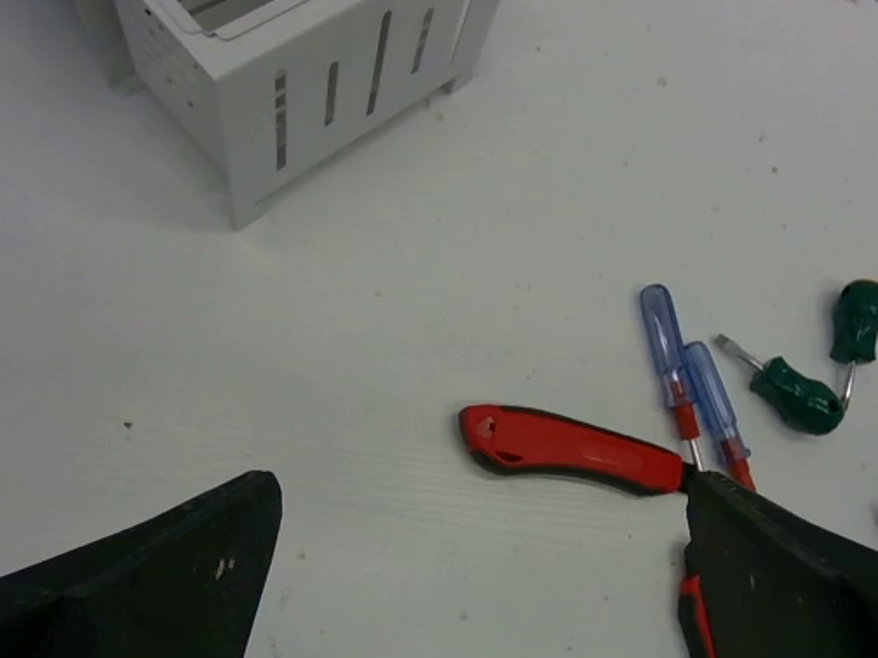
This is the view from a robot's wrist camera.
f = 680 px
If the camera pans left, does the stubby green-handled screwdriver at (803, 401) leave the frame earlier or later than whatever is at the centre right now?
Earlier
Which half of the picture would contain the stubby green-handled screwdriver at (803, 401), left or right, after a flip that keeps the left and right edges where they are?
Right
